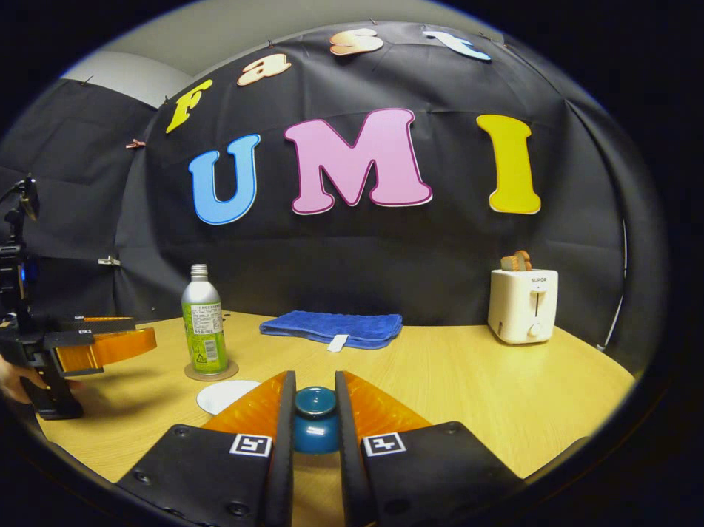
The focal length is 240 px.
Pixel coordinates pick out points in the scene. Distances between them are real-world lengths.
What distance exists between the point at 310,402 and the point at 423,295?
54.8 centimetres

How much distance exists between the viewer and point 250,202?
2.235 ft

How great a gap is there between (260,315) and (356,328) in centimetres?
40.3

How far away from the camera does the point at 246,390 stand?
0.21 meters

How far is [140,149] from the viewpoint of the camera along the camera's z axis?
751 millimetres

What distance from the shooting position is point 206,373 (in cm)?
28.7

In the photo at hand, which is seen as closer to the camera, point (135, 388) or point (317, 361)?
point (135, 388)

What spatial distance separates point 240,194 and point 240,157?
0.15 meters

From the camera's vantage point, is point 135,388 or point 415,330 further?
point 415,330

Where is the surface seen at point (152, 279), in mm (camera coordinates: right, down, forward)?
(-877, 72, 776)

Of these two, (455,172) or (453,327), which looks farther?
(453,327)

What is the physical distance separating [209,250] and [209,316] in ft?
1.95

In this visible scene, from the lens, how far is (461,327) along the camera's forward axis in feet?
1.88

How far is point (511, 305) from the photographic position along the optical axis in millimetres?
374

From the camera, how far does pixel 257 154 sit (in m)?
0.65

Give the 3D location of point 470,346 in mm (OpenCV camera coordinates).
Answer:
(254, 189, 425)

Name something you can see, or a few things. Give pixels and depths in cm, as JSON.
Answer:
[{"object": "teacup lid", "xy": [314, 403], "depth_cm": 9.7}]

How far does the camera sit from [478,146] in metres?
0.47
